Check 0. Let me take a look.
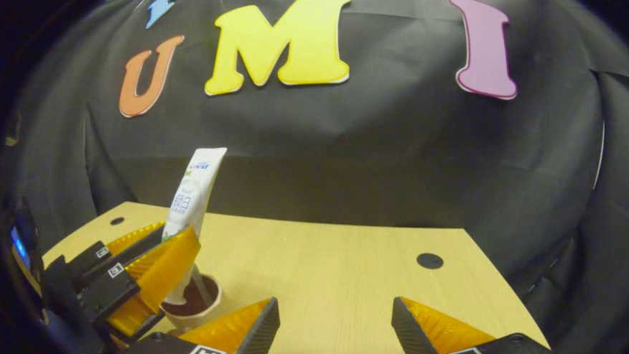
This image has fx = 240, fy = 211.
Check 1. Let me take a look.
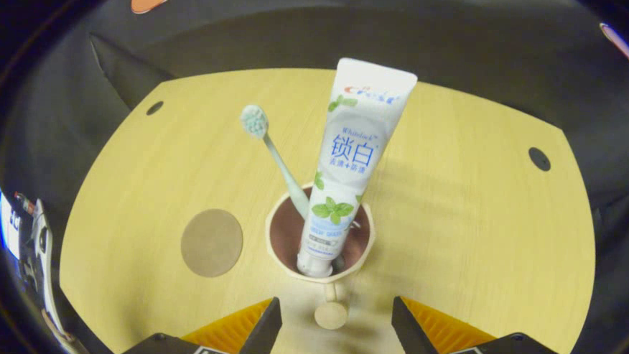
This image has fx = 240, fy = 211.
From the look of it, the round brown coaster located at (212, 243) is 10 inches from the camera.
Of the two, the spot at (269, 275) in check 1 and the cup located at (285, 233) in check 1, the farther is the spot at (269, 275) in check 1.
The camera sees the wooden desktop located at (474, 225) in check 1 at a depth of 9 inches.
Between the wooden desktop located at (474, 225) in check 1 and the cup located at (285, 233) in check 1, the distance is 9 inches.
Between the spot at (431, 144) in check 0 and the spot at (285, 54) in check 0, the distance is 14 inches.
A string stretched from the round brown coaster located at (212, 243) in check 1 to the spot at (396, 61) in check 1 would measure 17 inches.
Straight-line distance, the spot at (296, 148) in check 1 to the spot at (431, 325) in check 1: 11 inches.
